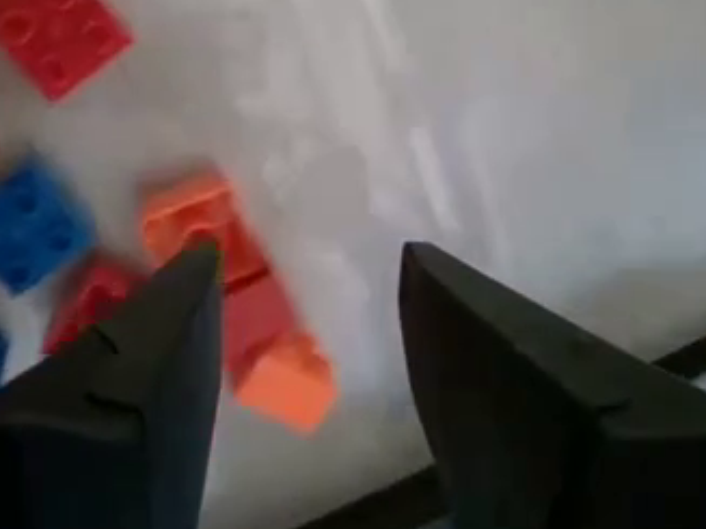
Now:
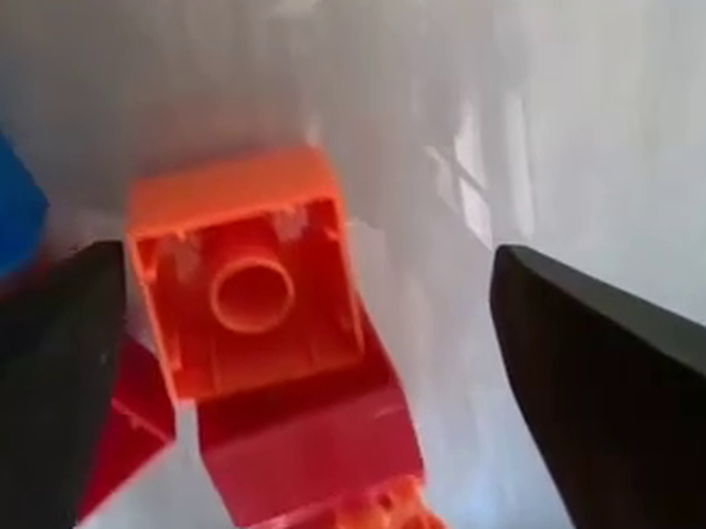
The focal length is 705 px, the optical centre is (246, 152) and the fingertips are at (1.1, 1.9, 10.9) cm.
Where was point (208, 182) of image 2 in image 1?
[172, 191]
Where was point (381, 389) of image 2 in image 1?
[265, 279]
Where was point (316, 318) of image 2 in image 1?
[233, 251]
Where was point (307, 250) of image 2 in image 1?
[222, 218]
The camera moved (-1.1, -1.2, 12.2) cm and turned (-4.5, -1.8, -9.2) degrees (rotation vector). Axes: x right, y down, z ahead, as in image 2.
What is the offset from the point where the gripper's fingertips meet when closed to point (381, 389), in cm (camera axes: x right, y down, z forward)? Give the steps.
In image 1: (265, 279)
Lens distortion: small
Without the rotation = (265, 279) rotated by (4.5, 1.8, 9.2) degrees = (271, 226)
Parallax in y = 226 - 389 = -163 px
Pixels from centre = 226 - 152 = 74 px
Depth = (focal length × move down - pixels from centre × move ahead) / parallax = (705 × (-1.2) - 74 × 12.2) / (-163) = (-846 - 902.8) / (-163) = -1748.8 / (-163) = 10.7 cm
Right of the camera = (x - centre x) × depth / focal length = (381 - 246) × 10.7 / 705 = 2.0 cm
Down from the camera = (y - centre y) × depth / focal length = (389 - 152) × 10.7 / 705 = 3.6 cm
From the fingertips = (right, down, depth) - fingertips = (2.0, 3.6, 10.7) - (1.1, 1.9, 10.9) = (0.9, 1.7, -0.2) cm
Between the fingers? maybe
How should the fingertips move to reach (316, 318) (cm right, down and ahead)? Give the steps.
In image 1: (233, 251)
Lens distortion: small
Without the rotation = (233, 251) rotated by (4.5, 1.8, 9.2) degrees = (244, 194)
Parallax in y = 194 - 318 = -124 px
Pixels from centre = 194 - 152 = 42 px
Depth = (focal length × move down - pixels from centre × move ahead) / parallax = (705 × (-1.2) - 42 × 12.2) / (-124) = (-846 - 512.4) / (-124) = -1358.4 / (-124) = 11.0 cm
Right of the camera = (x - centre x) × depth / focal length = (316 - 246) × 11.0 / 705 = 1.1 cm
Down from the camera = (y - centre y) × depth / focal length = (318 - 152) × 11.0 / 705 = 2.6 cm
From the fingertips = (right, down, depth) - fingertips = (1.1, 2.6, 11.0) - (1.1, 1.9, 10.9) = (0.0, 0.7, 0.1) cm
Between the fingers? yes
